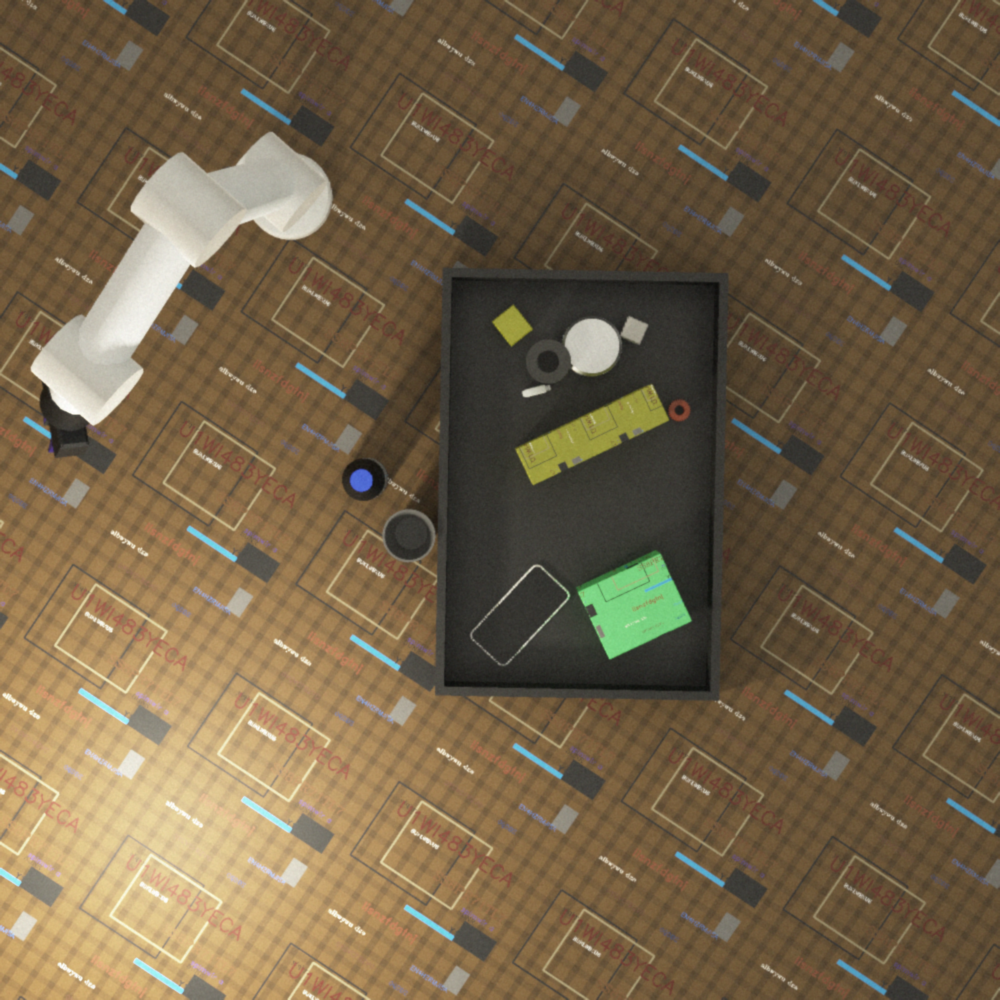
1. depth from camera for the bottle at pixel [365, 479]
3.05m
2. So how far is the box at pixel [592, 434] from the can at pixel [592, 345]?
0.18m
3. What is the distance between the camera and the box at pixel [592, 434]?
3.02m
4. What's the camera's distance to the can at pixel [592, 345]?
3.15m
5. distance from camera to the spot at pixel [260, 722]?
3.20m
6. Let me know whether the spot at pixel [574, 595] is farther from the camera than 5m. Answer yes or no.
No
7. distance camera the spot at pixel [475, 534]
3.19m
